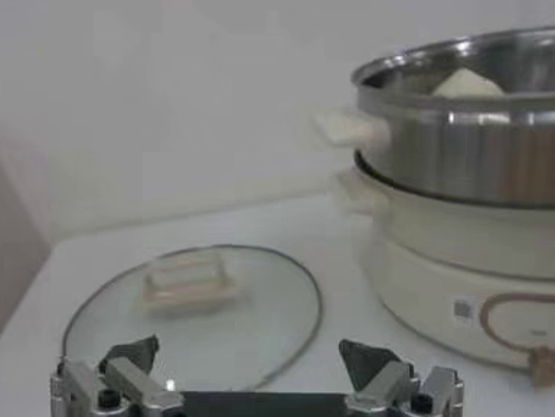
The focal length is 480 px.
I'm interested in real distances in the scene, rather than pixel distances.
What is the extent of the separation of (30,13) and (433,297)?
59.3cm

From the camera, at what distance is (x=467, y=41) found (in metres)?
0.511

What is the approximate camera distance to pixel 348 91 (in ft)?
2.292

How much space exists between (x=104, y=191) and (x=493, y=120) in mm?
573

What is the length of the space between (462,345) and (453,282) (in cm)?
5.8

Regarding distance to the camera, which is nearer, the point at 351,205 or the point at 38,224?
the point at 351,205

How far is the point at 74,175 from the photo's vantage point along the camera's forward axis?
696 mm

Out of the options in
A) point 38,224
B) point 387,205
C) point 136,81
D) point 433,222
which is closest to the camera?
point 433,222

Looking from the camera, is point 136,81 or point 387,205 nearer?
point 387,205

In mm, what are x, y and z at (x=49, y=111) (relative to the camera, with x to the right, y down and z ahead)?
(-325, -138, 654)

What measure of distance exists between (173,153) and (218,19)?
19.7 cm

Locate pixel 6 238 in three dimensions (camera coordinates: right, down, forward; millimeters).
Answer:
(-436, 48, 722)

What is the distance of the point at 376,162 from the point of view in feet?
1.304

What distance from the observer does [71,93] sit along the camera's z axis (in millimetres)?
648

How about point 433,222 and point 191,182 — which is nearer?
point 433,222

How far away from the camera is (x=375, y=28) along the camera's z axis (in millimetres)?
668

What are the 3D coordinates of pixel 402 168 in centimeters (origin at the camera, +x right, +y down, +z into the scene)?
(9.2, -3.0, 36.5)

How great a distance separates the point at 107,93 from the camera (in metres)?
0.655

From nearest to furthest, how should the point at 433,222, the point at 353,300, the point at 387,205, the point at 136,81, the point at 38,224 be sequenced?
the point at 433,222
the point at 387,205
the point at 353,300
the point at 136,81
the point at 38,224

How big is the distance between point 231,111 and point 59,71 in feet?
0.798

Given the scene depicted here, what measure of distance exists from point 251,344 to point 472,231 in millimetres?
222

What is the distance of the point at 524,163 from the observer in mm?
305

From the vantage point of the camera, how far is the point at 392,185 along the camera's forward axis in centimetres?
37.9
